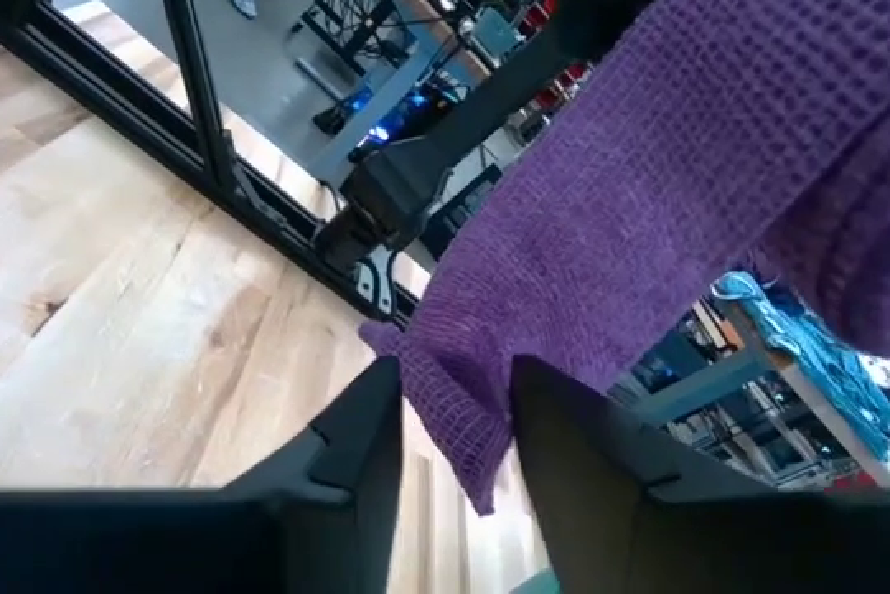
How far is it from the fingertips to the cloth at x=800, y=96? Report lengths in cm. That's about 8.0 cm.
